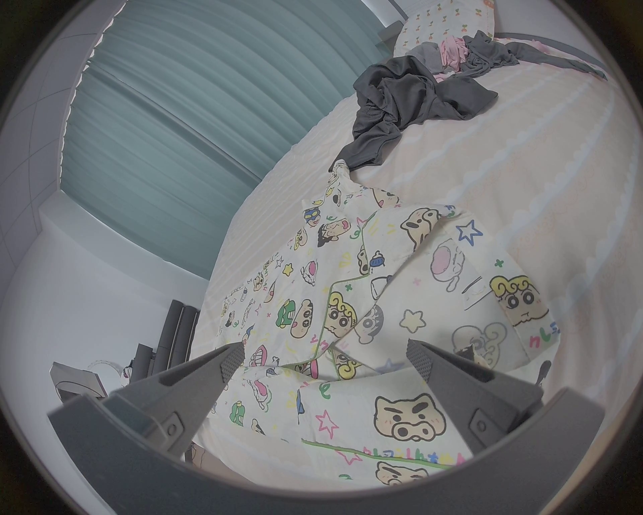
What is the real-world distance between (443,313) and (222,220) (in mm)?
1953

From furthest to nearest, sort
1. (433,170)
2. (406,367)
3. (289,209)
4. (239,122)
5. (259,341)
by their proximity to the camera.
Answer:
(239,122), (289,209), (259,341), (433,170), (406,367)

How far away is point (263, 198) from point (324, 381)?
849 mm

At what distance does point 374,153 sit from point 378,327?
10.83 inches

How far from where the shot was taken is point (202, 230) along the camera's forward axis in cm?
168.4

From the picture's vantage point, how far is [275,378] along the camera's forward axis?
7.74 inches

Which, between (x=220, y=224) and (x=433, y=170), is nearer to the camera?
(x=433, y=170)

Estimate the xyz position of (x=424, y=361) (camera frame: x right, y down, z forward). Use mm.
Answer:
(51, 52, 71)

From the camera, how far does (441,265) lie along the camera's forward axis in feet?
0.472

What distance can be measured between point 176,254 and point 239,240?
71.48 inches

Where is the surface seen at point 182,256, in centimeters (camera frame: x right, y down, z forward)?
(-178.3, -1.7, 185.6)

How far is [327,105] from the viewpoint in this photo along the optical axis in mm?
1062

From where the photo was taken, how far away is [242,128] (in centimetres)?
108.2

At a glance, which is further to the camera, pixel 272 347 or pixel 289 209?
pixel 289 209

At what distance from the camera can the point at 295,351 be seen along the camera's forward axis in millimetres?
202

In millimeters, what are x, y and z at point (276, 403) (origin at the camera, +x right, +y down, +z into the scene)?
(-57, 185, 176)

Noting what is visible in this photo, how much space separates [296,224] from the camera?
1.297 feet

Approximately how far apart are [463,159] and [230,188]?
5.555 ft

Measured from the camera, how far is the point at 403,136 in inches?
10.52

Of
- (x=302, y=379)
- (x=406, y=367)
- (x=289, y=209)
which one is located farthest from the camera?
(x=289, y=209)

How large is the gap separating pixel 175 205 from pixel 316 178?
5.861 ft

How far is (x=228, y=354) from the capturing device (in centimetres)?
7.2

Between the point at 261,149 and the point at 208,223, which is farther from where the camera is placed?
the point at 208,223
